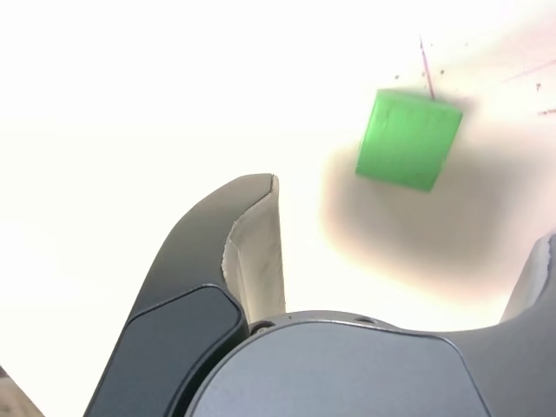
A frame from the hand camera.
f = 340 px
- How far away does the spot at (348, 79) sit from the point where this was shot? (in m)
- 0.186 m.
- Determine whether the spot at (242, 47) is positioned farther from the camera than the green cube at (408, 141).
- Yes.
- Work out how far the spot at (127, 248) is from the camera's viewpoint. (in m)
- 0.289 m.
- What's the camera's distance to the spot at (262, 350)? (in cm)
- 5.8 cm.
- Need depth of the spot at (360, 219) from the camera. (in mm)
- 220 mm.
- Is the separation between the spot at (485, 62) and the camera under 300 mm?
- Yes.
